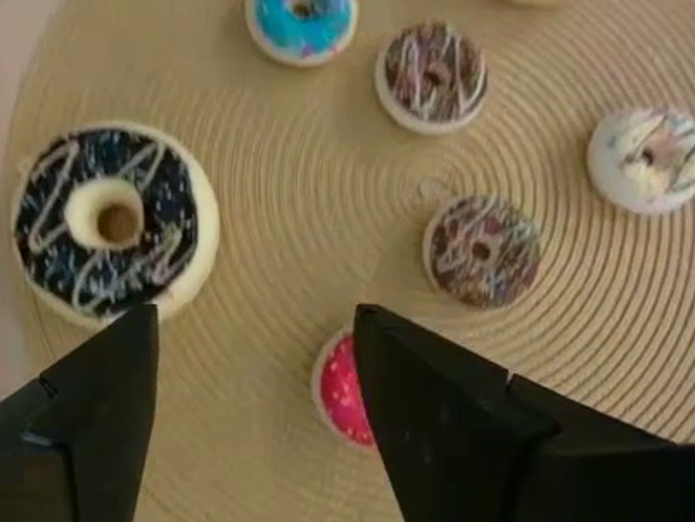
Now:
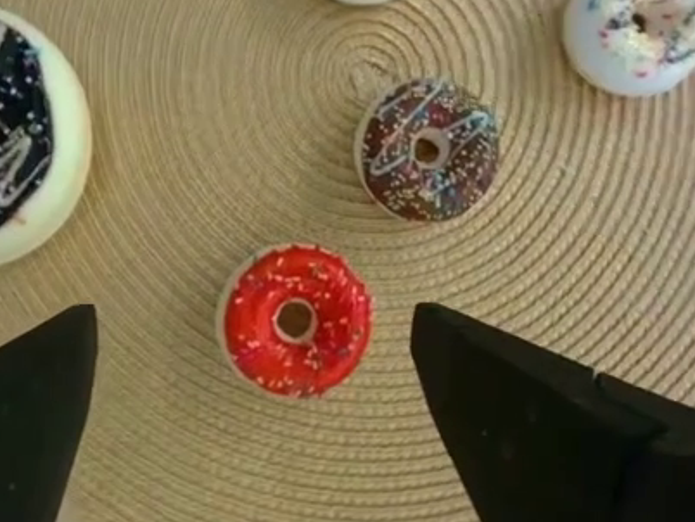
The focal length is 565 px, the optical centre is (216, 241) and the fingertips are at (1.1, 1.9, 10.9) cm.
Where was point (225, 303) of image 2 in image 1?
[321, 368]
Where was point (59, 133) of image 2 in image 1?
[201, 229]
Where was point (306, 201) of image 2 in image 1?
[384, 288]
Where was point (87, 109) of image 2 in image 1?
[217, 209]
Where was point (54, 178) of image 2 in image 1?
[195, 262]
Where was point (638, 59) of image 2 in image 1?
[649, 188]
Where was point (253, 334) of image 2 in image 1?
[345, 393]
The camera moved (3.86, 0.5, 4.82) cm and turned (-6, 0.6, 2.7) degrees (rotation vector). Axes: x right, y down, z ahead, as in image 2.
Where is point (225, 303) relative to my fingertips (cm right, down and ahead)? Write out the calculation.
In image 1: (321, 368)
Lens distortion: small
Corrected for the turn = (321, 368) rotated by (6, -0.6, -2.7) degrees = (318, 302)
Disparity in x = 318 - 225 = 93 px
Pixels from centre = 318 - 216 = 102 px
Depth = (focal length * move right - pixels from centre * move ahead) / disparity = (565 * 3.86 - 102 * 4.82) / 93 = (2180.9 - 491.64) / 93 = 1689.26 / 93 = 18.2 cm
Right of the camera = (x - centre x) * depth / focal length = (225 - 216) * 18.2 / 565 = 0.3 cm
Down from the camera = (y - centre y) * depth / focal length = (303 - 241) * 18.2 / 565 = 2.0 cm
From the fingertips = (right, down, depth) - fingertips = (0.3, 2.0, 18.2) - (1.1, 1.9, 10.9) = (-0.8, 0.1, 7.3) cm
If I closed now, would that point be between the fingertips? no
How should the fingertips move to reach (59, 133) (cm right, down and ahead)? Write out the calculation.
In image 1: (201, 229)
Lens distortion: small
Corrected for the turn = (201, 229) rotated by (6, -0.6, -2.7) degrees = (193, 170)
Disparity in x = 193 - 59 = 134 px
Pixels from centre = 193 - 216 = -23 px
Depth = (focal length * move right - pixels from centre * move ahead) / disparity = (565 * 3.86 - (-23) * 4.82) / 134 = (2180.9 - (-110.86)) / 134 = 2291.76 / 134 = 17.1 cm
Right of the camera = (x - centre x) * depth / focal length = (59 - 216) * 17.1 / 565 = -4.8 cm
Down from the camera = (y - centre y) * depth / focal length = (133 - 241) * 17.1 / 565 = -3.3 cm
From the fingertips = (right, down, depth) - fingertips = (-4.8, -3.3, 17.1) - (1.1, 1.9, 10.9) = (-5.9, -5.2, 6.2) cm
If I closed now, would that point be between the fingertips? no
